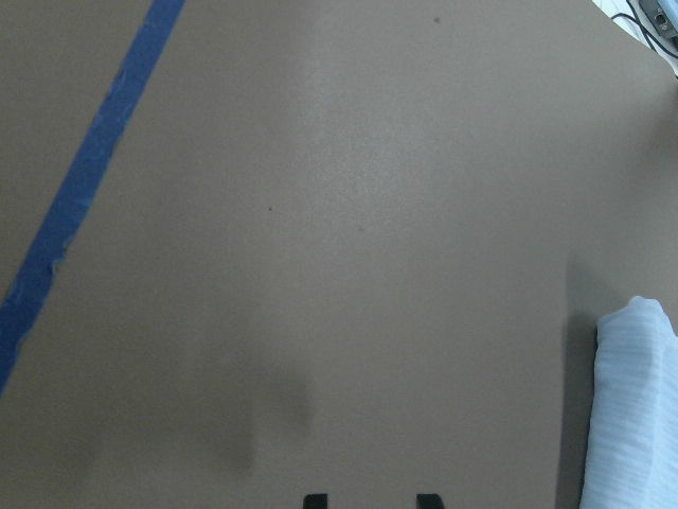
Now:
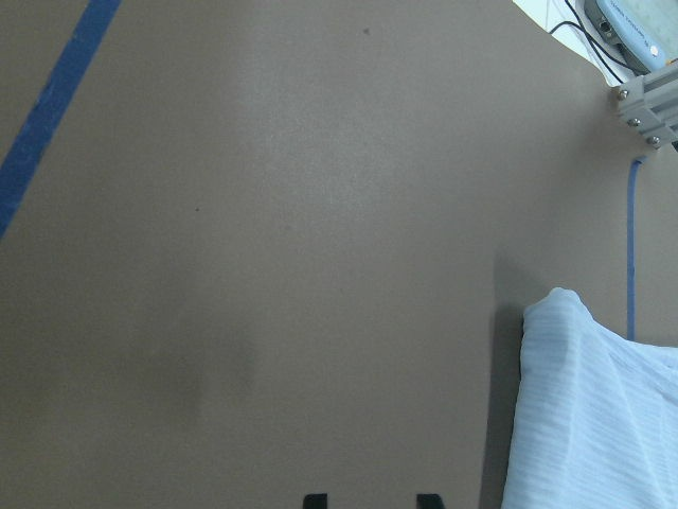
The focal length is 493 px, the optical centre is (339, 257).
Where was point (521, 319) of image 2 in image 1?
[595, 329]
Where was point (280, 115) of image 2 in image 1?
[351, 108]
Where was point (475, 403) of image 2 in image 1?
[548, 418]
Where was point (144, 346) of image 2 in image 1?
[217, 354]
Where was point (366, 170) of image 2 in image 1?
[437, 167]
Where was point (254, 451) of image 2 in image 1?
[328, 468]
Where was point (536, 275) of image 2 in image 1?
[608, 281]
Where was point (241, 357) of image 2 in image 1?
[314, 367]
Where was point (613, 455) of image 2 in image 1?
out of view
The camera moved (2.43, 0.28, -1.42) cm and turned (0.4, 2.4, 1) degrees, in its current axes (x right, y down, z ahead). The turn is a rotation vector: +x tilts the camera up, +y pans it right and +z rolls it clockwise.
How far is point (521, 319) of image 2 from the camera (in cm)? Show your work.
Same point in image 1: (595, 329)
Lens distortion: small
With the camera's turn undone = (595, 329) rotated by (-0.4, -2.4, -1) degrees = (571, 327)
Parallax in x = 571 - 521 = 50 px
Pixels from centre = 571 - 339 = 232 px
Depth = (focal length * move right - pixels from centre * move ahead) / parallax = (493 * 2.43 - 232 * (-1.42)) / 50 = (1197.99 - (-329.44)) / 50 = 1527.43 / 50 = 30.5 cm
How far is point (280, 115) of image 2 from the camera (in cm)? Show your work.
Same point in image 1: (351, 108)
Lens distortion: small
With the camera's turn undone = (351, 108) rotated by (-0.4, -2.4, -1) degrees = (328, 112)
Parallax in x = 328 - 280 = 48 px
Pixels from centre = 328 - 339 = -11 px
Depth = (focal length * move right - pixels from centre * move ahead) / parallax = (493 * 2.43 - (-11) * (-1.42)) / 48 = (1197.99 - 15.62) / 48 = 1182.37 / 48 = 24.6 cm
